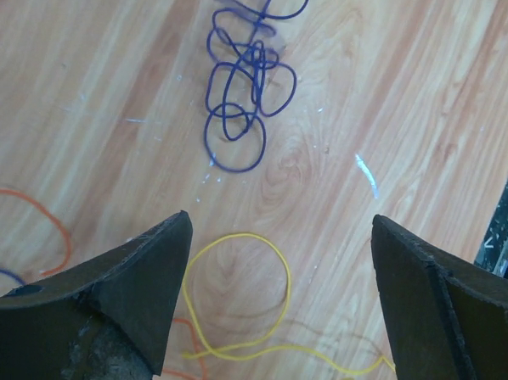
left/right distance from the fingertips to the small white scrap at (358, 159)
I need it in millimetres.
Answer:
right by 53 millimetres
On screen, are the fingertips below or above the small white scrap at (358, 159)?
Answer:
below
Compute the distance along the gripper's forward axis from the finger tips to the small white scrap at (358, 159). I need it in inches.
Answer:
~3.6 inches
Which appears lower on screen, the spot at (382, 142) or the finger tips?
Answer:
the finger tips
